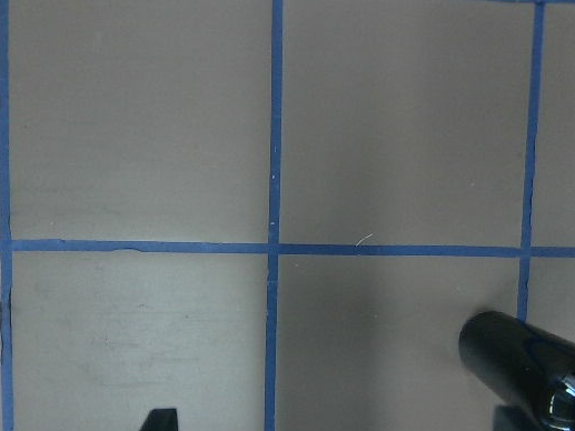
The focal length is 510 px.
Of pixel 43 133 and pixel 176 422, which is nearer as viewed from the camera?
pixel 176 422

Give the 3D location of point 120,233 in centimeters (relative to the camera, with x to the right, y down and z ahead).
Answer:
(-15.2, 1.7, 47.1)

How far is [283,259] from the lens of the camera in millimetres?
479

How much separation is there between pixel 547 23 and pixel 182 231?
39.2 cm

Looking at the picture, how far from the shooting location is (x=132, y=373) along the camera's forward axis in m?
0.476

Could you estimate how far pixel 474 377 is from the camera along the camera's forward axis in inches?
19.39

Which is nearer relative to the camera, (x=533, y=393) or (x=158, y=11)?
(x=533, y=393)

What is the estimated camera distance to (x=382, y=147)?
1.574 feet

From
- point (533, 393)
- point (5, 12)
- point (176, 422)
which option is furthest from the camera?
point (5, 12)

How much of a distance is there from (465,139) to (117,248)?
33.8 cm

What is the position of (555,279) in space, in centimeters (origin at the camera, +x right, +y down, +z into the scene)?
(25.9, 6.2, 49.3)

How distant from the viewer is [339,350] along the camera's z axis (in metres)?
0.485

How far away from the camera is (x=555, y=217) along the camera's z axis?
0.490 metres

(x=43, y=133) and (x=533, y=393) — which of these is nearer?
(x=533, y=393)

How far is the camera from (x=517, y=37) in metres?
0.482

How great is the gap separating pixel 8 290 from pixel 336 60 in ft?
1.198

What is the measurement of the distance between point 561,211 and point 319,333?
10.21 inches

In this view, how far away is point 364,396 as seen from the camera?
19.19 inches

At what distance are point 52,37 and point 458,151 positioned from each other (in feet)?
1.253

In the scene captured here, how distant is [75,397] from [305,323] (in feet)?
0.735

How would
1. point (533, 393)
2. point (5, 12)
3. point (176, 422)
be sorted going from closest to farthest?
1. point (176, 422)
2. point (533, 393)
3. point (5, 12)

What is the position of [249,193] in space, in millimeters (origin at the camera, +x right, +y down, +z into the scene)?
(-35, -20, 475)

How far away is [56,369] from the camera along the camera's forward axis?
0.473 m
